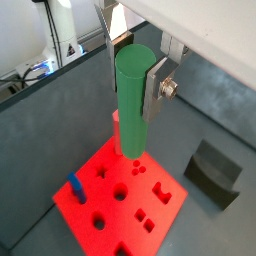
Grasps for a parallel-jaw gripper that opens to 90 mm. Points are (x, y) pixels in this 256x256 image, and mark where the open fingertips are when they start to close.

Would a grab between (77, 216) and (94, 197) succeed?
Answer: No

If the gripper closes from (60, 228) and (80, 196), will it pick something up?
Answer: No

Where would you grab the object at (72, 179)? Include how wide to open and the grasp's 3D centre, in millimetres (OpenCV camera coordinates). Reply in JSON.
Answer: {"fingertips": [[70, 198], [84, 182]], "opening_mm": 38, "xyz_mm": [-108, 104, 355]}

